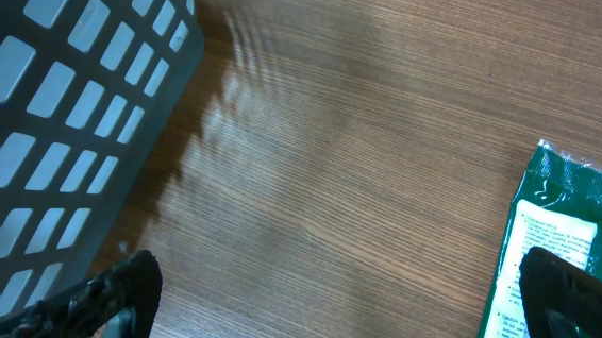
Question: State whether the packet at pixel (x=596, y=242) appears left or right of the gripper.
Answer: Right.

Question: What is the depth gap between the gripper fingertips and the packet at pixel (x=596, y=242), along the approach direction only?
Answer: 0.11 m.

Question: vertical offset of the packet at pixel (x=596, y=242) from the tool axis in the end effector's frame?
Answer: 0.09 m down.

